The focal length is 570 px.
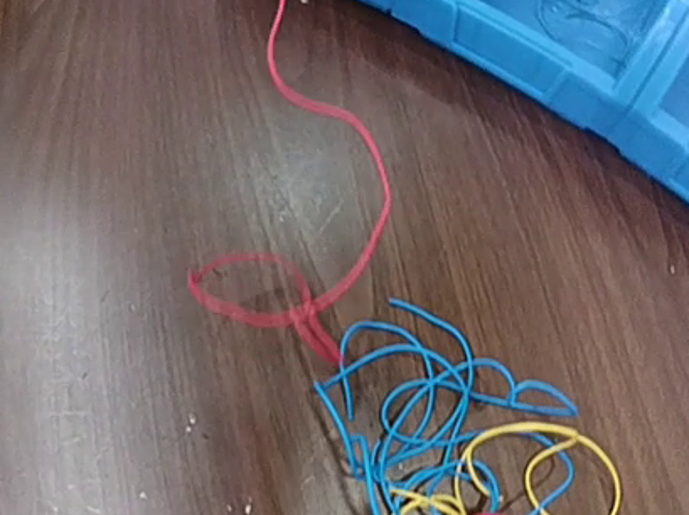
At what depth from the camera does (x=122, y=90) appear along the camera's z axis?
13.02 inches

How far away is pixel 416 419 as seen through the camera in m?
0.26

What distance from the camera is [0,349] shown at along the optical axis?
26.0 centimetres

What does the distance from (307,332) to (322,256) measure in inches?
1.60

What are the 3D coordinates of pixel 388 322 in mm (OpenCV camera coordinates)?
(21, 32, 277)

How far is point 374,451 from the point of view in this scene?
0.821 ft

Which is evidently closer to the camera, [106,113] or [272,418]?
[272,418]

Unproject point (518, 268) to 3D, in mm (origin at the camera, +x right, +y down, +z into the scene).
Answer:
(91, 5, 293)

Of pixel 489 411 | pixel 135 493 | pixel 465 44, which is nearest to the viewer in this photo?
pixel 135 493

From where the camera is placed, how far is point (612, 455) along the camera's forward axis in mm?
253

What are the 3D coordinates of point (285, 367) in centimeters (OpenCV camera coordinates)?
(-2.8, 5.2, 26.6)

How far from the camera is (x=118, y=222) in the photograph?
0.961 ft

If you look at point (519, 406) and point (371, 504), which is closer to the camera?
point (371, 504)

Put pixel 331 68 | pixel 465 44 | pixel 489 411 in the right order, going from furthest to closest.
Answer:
pixel 331 68 → pixel 465 44 → pixel 489 411

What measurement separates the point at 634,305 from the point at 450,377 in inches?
4.55

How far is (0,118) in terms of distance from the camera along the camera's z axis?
1.052 feet

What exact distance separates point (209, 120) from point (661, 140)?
256mm

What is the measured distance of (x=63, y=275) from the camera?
279 mm

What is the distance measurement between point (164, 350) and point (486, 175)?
0.647 ft

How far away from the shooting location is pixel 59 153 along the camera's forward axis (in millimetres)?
310

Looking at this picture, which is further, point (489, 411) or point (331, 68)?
point (331, 68)

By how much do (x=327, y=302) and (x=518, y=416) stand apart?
4.28 inches

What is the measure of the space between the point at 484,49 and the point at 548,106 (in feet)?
0.18
